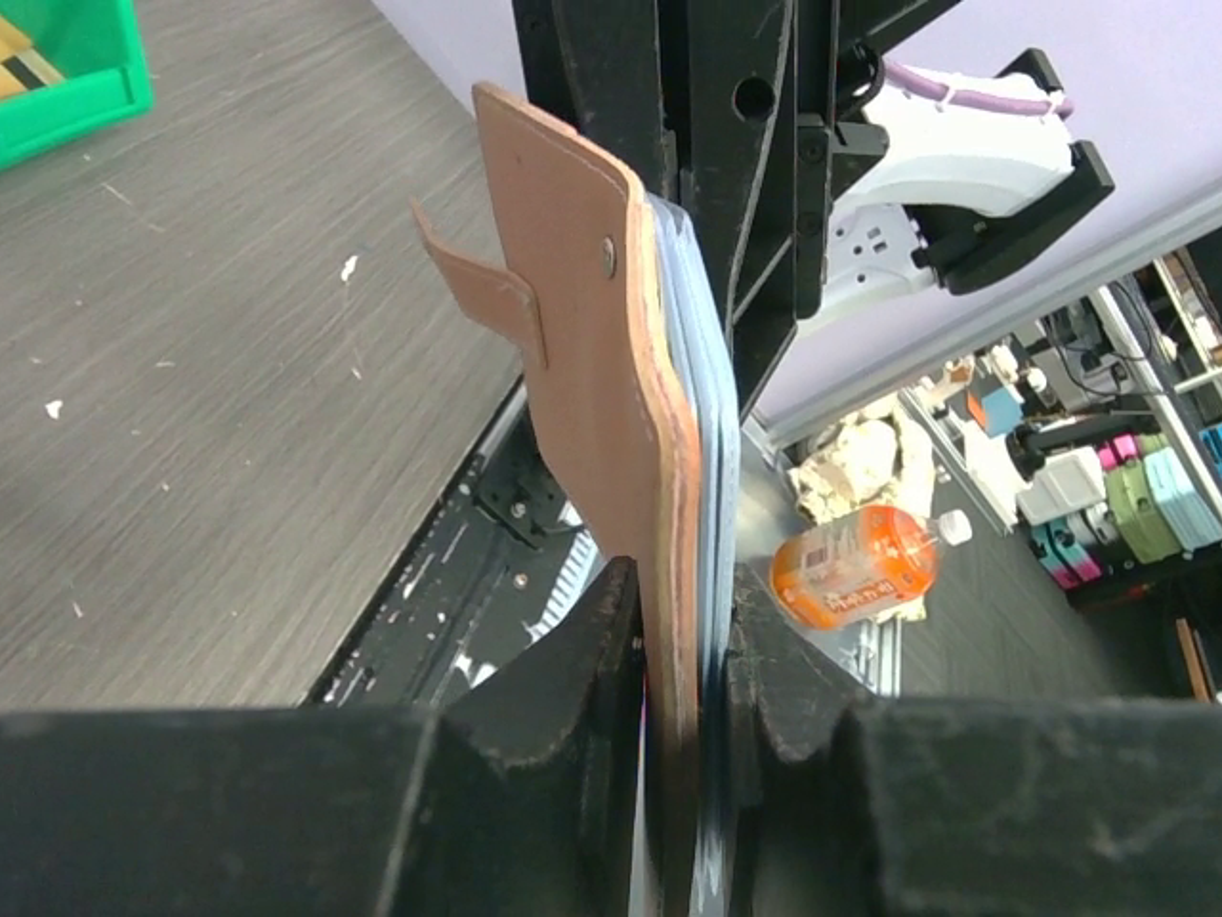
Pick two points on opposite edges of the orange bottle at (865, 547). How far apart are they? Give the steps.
Physical span ≈ 10.2 cm
Opposite edges: (851, 512), (891, 607)
Span in pixels = √((891 − 851)² + (607 − 512)²) = 103 px
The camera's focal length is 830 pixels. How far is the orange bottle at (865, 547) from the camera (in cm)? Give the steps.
Depth = focal length × physical span ÷ span in pixels = 830 × 10.2 ÷ 103 = 82.2 cm
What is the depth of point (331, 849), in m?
0.03
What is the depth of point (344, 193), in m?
0.63
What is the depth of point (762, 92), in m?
0.17
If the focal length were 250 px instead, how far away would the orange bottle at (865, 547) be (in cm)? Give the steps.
Depth = focal length × physical span ÷ span in pixels = 250 × 10.2 ÷ 103 = 24.8 cm
